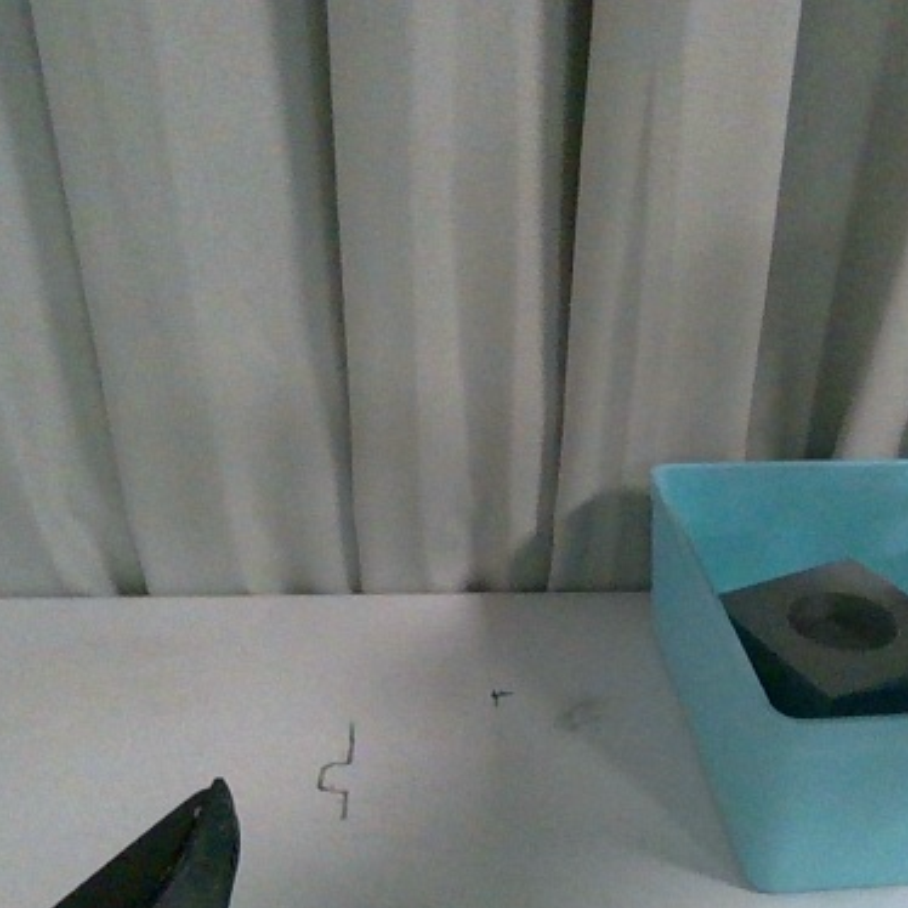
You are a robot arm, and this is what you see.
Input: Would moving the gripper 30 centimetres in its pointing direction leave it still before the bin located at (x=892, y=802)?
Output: no
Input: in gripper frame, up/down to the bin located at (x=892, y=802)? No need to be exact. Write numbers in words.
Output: down: nineteen centimetres
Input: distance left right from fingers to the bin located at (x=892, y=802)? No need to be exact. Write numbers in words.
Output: right: fourteen centimetres
